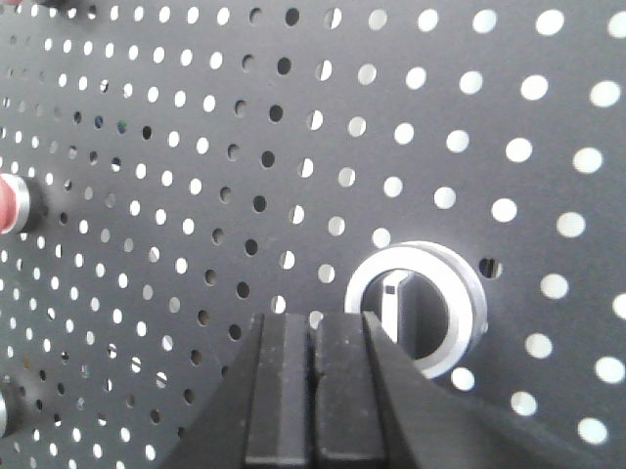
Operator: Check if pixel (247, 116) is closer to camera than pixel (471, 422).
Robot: No.
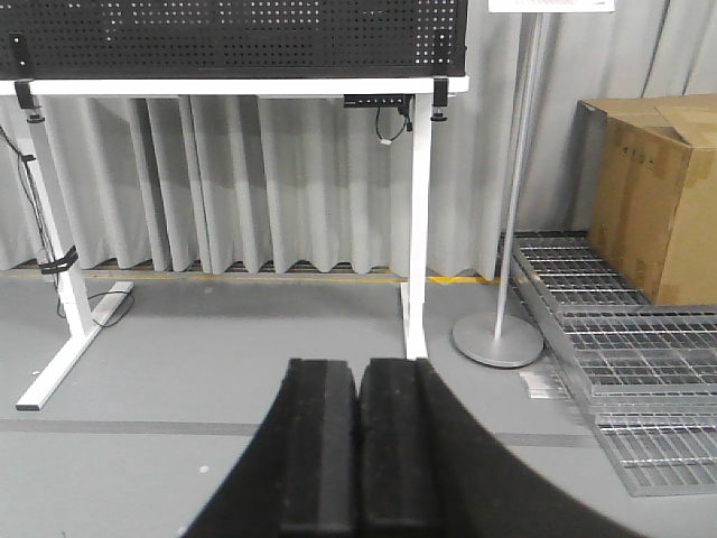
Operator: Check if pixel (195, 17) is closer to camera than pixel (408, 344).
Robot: Yes.
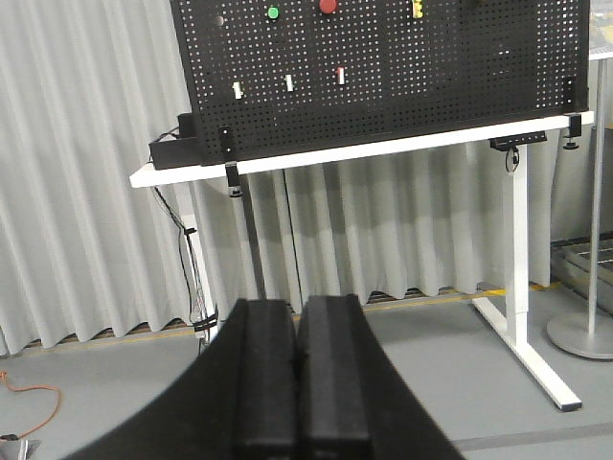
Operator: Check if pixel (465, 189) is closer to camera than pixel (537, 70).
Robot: No.
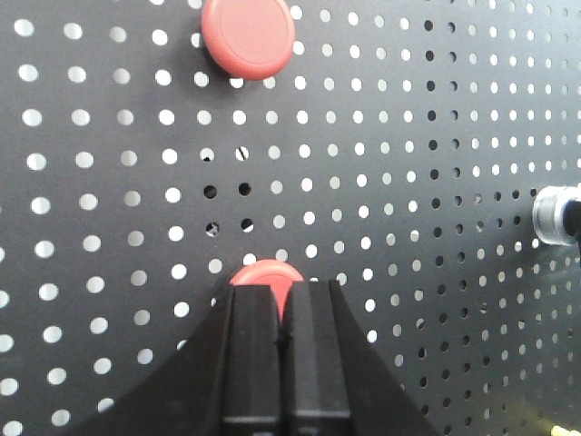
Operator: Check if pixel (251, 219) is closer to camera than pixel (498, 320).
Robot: Yes.
